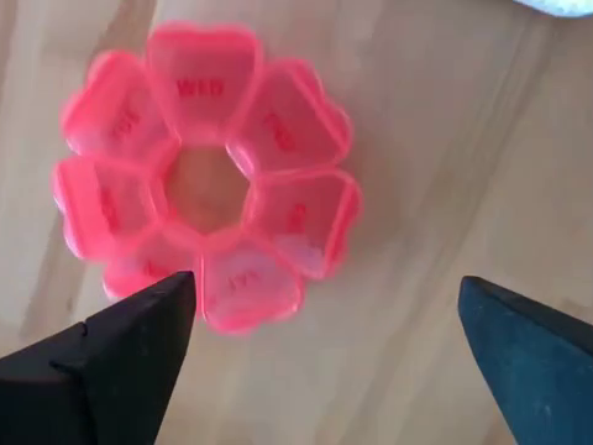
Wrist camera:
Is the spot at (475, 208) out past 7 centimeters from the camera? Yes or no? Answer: Yes
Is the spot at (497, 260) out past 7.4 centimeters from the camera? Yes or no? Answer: Yes
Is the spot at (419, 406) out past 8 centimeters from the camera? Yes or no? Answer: Yes
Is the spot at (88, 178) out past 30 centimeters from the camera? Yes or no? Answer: No
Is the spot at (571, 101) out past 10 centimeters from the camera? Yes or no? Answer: Yes
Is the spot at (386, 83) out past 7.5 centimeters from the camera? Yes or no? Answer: Yes
